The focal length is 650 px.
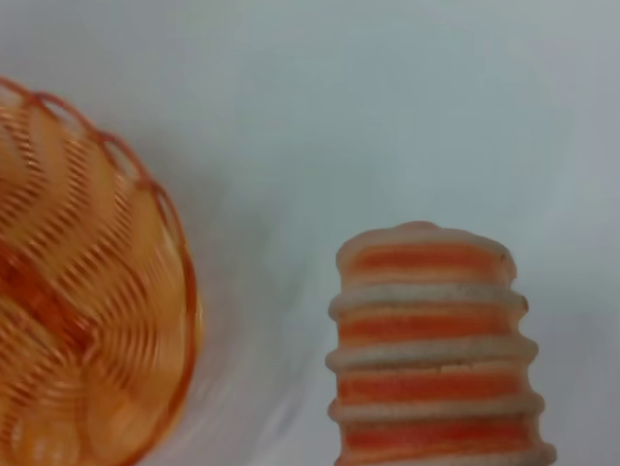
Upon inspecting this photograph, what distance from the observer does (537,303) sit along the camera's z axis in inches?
10.91

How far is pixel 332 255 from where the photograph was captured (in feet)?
0.932

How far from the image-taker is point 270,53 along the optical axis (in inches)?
12.37

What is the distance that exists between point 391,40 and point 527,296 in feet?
0.448

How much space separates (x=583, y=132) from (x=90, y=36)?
23.8 cm

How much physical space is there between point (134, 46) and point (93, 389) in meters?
0.164

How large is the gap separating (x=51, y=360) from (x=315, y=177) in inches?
5.30

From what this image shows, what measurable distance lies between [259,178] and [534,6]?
15.9cm

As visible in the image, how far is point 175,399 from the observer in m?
0.256

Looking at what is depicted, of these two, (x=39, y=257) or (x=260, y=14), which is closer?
(x=39, y=257)

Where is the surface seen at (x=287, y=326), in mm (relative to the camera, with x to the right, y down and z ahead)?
(-10, 40, 276)

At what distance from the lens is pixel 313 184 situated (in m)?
0.294

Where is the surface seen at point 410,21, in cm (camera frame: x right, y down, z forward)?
(4.9, -10.3, 31.7)

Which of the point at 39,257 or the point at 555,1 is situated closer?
the point at 39,257

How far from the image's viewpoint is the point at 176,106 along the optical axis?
0.307 m

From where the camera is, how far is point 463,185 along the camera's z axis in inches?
11.53

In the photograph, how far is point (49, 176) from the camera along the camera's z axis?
281mm

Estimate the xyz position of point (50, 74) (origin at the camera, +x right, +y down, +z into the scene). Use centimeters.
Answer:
(-12.4, -7.6, 31.4)

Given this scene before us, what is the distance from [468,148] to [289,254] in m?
0.096

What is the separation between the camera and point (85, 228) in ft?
0.907
